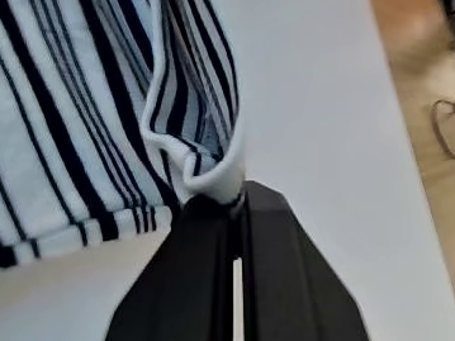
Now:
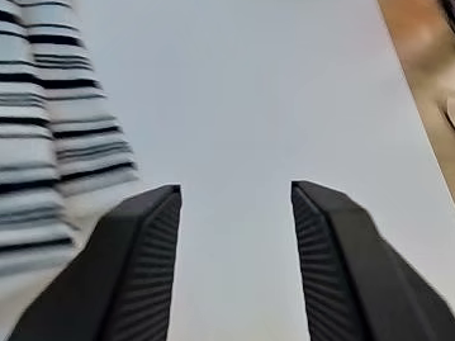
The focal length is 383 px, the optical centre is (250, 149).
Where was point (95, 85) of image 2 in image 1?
moved
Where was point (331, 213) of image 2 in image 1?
on the gripper
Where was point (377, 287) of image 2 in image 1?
on the gripper
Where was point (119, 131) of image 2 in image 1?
moved
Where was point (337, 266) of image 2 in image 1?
on the gripper
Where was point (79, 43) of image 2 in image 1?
moved
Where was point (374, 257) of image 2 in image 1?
on the gripper
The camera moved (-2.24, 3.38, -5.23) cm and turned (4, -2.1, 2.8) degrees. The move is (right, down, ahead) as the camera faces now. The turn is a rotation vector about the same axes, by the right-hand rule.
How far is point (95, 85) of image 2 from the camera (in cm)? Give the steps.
Same point in image 1: it moved, so can't triangulate
Estimated depth ≈ 15.6 cm
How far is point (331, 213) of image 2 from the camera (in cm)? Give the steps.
Same point in image 1: it moves with the camera, so can't triangulate
Estimated depth ≈ 7.8 cm
